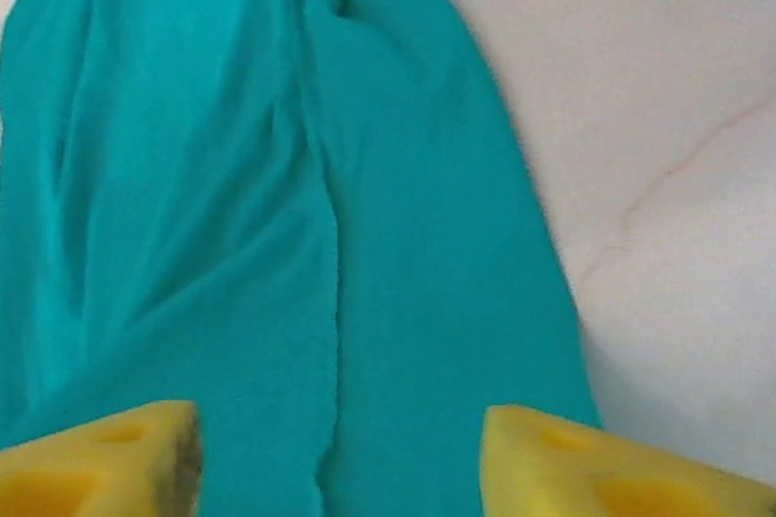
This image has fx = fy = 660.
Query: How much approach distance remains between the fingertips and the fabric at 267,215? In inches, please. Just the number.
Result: 8.8
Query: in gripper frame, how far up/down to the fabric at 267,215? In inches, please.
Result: 3.3 down
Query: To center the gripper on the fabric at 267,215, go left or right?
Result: left
